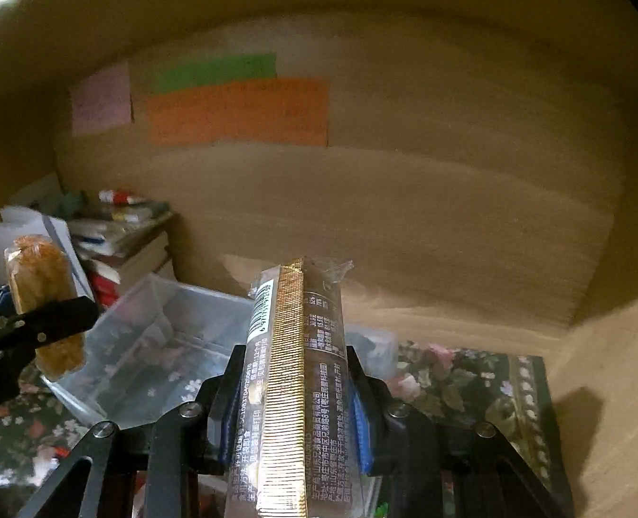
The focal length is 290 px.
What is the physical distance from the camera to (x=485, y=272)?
0.866 feet

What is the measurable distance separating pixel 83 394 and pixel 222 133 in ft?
0.93

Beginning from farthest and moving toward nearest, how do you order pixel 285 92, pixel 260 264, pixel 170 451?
pixel 260 264, pixel 285 92, pixel 170 451

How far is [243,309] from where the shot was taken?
260 millimetres

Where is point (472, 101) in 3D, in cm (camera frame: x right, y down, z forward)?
(12.9, -13.2, 19.4)

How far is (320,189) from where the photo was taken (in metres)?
0.27

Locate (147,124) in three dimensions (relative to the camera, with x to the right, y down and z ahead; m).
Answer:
(-0.193, -0.162, 0.273)

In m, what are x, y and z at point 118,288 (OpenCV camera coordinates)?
(-0.219, 0.028, 0.267)

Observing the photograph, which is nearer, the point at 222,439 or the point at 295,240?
the point at 222,439

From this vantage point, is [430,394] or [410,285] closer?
[430,394]

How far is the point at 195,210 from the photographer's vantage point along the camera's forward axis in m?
0.32

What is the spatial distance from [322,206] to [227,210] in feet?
0.35

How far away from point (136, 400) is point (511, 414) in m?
0.38

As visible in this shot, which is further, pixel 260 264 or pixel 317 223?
pixel 260 264

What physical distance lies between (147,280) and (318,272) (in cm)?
22.5

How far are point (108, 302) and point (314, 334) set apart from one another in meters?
0.31

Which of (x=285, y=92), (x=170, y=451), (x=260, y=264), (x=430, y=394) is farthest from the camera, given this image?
(x=260, y=264)

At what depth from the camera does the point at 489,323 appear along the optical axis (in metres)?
0.29

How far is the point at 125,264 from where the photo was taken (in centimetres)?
26.7

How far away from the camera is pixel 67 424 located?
169 mm

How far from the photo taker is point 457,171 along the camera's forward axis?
228 millimetres

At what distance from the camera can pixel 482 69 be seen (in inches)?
6.95

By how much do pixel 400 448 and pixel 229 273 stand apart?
1.044 feet
